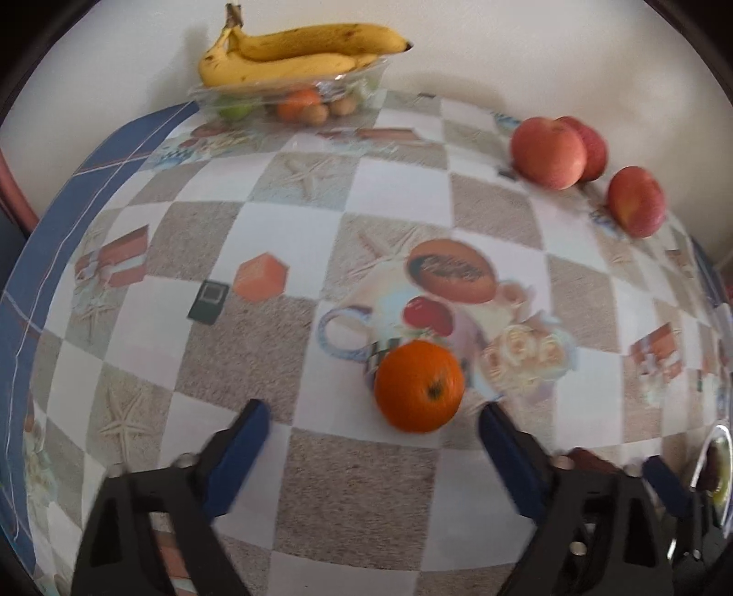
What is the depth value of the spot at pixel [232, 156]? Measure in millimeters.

188 millimeters

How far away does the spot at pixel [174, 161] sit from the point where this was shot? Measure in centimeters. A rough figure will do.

19 centimeters

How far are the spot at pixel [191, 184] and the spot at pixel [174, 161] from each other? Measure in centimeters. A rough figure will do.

7 centimeters

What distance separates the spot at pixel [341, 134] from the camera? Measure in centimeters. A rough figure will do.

20 centimeters

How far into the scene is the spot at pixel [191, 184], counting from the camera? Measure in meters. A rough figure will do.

0.17 meters

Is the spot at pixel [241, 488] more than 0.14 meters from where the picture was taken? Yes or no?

No

